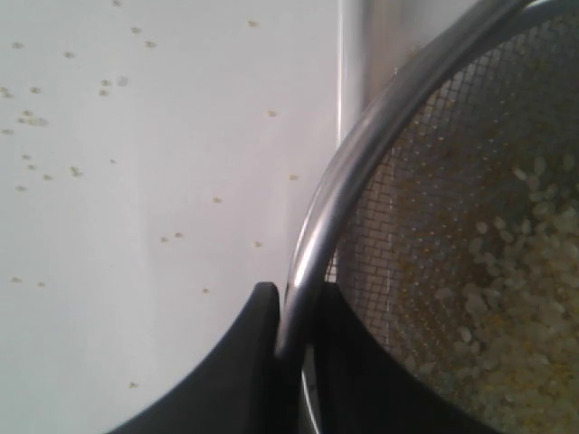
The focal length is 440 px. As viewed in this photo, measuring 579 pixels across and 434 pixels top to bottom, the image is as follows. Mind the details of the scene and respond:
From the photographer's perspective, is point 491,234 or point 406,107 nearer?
point 406,107

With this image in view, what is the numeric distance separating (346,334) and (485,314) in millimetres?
60

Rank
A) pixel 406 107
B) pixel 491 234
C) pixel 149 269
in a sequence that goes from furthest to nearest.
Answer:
pixel 149 269 > pixel 491 234 > pixel 406 107

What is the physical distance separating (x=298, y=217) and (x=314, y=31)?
57 millimetres

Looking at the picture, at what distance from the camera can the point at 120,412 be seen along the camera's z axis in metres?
0.155

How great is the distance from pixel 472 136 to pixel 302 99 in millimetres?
50

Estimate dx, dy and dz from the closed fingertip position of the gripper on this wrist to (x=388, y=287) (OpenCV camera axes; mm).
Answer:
(27, -6, 10)

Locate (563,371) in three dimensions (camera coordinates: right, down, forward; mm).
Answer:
(80, 51, 130)

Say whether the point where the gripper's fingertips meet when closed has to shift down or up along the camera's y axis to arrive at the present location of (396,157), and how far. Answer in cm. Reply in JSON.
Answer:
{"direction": "up", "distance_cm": 4.3}

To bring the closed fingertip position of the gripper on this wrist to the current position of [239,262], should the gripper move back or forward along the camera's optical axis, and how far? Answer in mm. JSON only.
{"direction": "forward", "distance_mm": 27}

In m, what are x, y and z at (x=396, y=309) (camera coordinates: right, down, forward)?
(0.032, 0.033, 0.130)

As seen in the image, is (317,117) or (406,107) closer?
(406,107)

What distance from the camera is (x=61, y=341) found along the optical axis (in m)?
0.151

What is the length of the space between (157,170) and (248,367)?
3.22 inches

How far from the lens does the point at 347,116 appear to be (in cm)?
13.2

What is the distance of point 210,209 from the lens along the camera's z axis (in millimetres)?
143

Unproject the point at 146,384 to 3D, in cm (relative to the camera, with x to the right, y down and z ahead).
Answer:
(-4.8, 6.4, 15.3)

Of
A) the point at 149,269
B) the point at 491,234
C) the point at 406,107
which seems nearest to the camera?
the point at 406,107

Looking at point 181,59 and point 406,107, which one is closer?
point 406,107

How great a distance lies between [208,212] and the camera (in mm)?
143

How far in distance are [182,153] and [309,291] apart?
2.67 inches

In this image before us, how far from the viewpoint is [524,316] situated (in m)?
0.127

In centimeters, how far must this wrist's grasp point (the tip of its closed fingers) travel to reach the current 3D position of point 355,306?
2.2

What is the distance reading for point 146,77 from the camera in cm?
13.6

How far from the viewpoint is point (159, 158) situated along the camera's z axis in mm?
141

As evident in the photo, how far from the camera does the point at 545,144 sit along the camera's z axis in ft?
0.397
